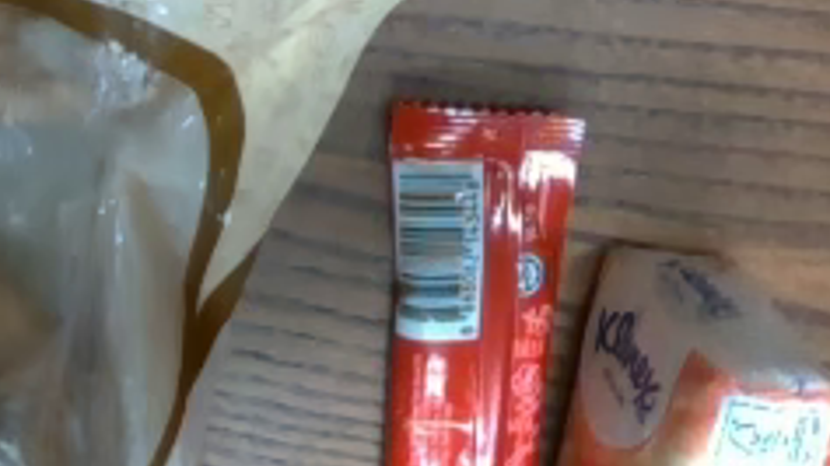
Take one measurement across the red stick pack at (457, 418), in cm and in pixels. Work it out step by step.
Real span ≈ 2.9 cm
Edge pixels: (386, 416), (543, 421)
Span in the image = √((543 - 386)² + (421 - 416)²) = 157 px
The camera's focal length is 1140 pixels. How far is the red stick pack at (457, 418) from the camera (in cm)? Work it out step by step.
Depth = focal length × real span / span in the image = 1140 × 2.9 / 157 = 21.1 cm
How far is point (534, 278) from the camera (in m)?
0.202
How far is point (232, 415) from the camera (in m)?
0.207
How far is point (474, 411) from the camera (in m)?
0.206
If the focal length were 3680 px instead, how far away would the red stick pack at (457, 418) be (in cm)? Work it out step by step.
Depth = focal length × real span / span in the image = 3680 × 2.9 / 157 = 68.0 cm
